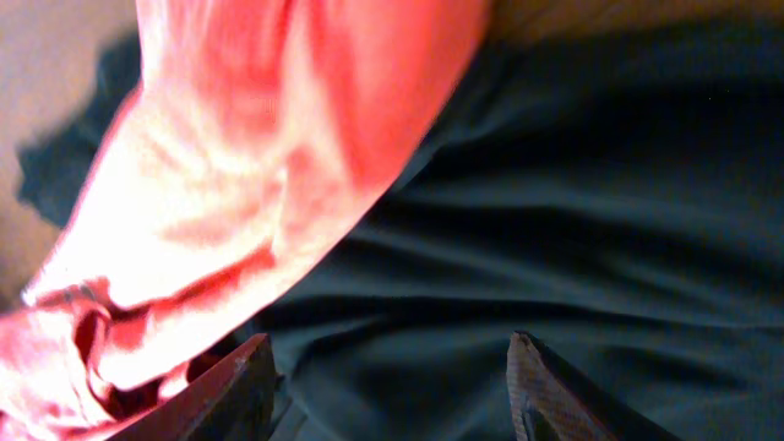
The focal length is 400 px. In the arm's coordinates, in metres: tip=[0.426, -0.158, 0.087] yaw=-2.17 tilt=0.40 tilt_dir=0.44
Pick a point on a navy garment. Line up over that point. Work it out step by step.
Navy garment: at (576, 222)
Spot straight below the gripper: (459, 253)
Error right in the picture ~ 0.046 m
Error up in the picture ~ 0.017 m
Picture right, in the arm's axes = (cos(yaw), sin(yaw)) = (cos(-2.17), sin(-2.17)) = (-0.564, -0.826)
Picture up, in the arm's axes = (-sin(yaw), cos(yaw)) = (0.826, -0.564)
Move = error right * picture right + error up * picture up = 0.046 * (-0.564, -0.826) + 0.017 * (0.826, -0.564) = (-0.012, -0.048) m
Goal = tip + move = (0.426, -0.158) + (-0.012, -0.048) = (0.414, -0.206) m
Length of the move = sqrt((-0.012)**2 + (-0.048)**2) = 0.049 m
Lined up before the move (within 0.02 m)? 0.049 >= 0.02, so no
